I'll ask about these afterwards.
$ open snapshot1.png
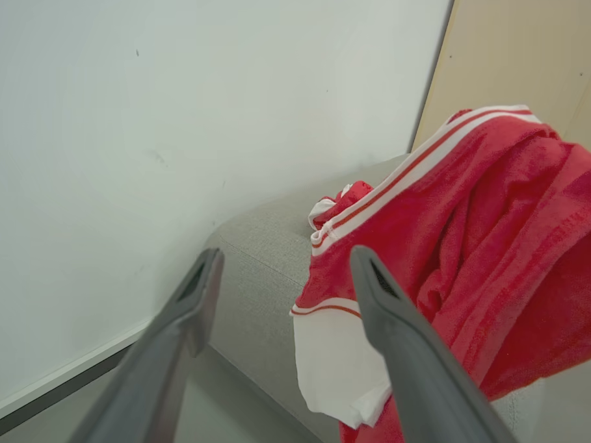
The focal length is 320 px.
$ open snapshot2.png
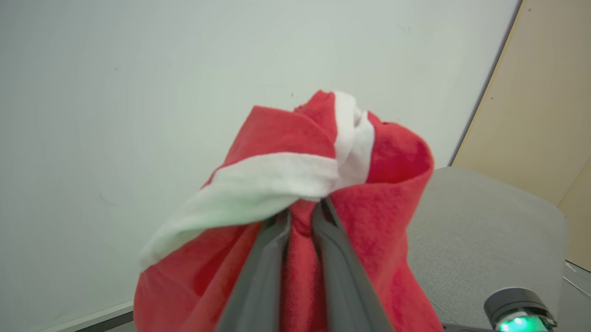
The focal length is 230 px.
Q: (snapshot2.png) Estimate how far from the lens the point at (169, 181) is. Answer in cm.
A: 47.9 centimetres
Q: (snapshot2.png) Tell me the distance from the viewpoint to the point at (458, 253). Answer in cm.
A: 47.7 centimetres
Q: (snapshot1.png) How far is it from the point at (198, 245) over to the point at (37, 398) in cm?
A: 40.2 centimetres
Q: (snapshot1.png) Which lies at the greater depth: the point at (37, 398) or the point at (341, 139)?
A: The point at (341, 139)
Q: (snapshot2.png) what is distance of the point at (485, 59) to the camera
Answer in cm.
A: 120.0 centimetres
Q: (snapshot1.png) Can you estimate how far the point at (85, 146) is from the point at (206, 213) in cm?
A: 28.6 centimetres
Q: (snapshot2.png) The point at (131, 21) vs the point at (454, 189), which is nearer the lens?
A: The point at (131, 21)
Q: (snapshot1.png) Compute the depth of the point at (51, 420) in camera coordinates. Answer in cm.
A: 52.5 centimetres
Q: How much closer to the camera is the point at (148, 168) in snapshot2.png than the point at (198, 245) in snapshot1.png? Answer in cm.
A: 27.4 centimetres
